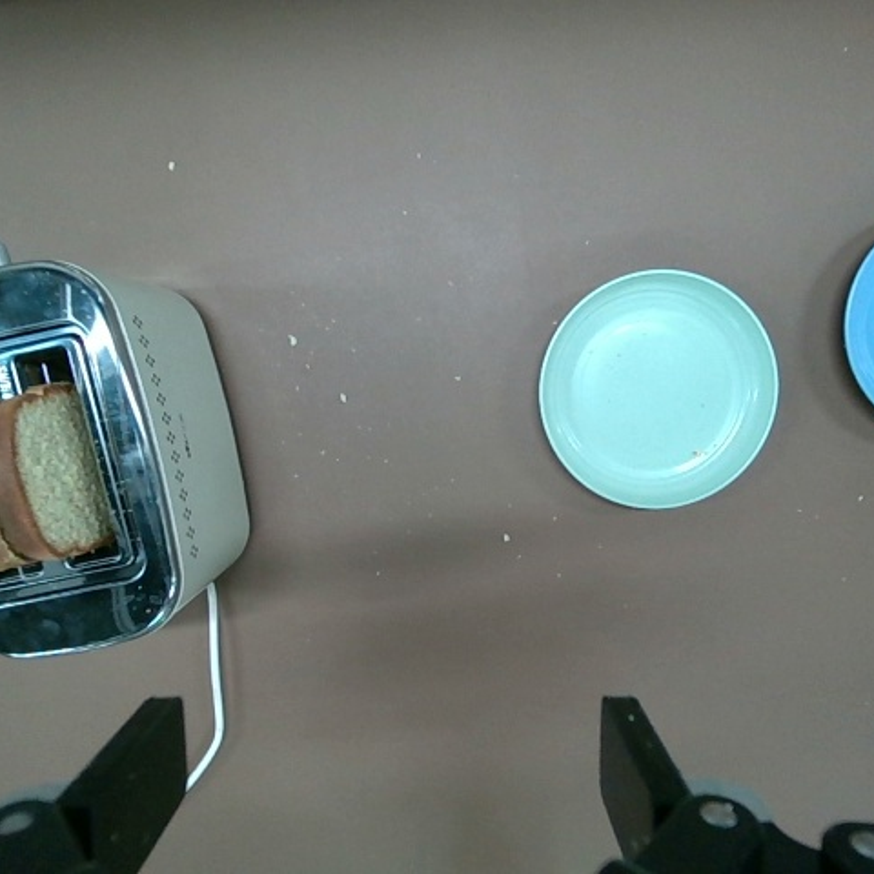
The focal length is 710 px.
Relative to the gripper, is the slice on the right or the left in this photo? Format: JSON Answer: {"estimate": "left"}
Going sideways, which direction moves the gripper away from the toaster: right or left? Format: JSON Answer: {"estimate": "right"}
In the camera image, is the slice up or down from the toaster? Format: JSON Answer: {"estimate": "down"}
